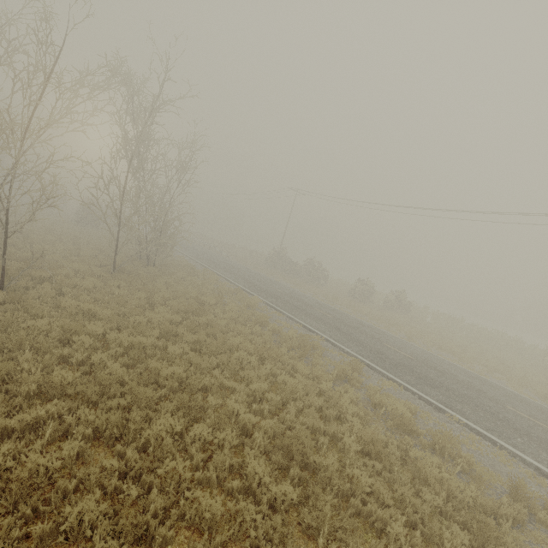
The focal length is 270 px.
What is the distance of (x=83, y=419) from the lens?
217 inches

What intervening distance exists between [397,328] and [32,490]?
22.1 m

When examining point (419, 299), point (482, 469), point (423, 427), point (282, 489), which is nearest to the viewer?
point (282, 489)

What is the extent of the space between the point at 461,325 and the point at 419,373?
2034 centimetres

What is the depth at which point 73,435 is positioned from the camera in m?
5.12

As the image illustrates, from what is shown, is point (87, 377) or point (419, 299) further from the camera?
point (419, 299)

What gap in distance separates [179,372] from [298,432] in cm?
362

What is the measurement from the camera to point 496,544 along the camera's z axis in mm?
5008

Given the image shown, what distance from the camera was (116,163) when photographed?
1430 centimetres

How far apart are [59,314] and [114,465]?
6.87 metres

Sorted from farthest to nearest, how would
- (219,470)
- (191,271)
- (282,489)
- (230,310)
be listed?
(191,271) → (230,310) → (219,470) → (282,489)

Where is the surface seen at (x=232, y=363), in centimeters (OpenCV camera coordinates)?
(-137, 295, 902)

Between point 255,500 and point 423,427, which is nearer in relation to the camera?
point 255,500

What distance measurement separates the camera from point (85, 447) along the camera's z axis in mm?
5070

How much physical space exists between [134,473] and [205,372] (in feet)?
12.2

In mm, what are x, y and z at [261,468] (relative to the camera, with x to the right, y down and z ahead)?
(-230, 3607, 5074)

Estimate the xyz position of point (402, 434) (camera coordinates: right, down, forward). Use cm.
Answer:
(381, 478, 816)

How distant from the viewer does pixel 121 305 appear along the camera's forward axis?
11.9 meters

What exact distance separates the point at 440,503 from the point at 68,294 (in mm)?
14282

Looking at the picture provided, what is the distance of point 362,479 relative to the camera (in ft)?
18.6

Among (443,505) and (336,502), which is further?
(443,505)

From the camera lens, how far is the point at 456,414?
990 cm
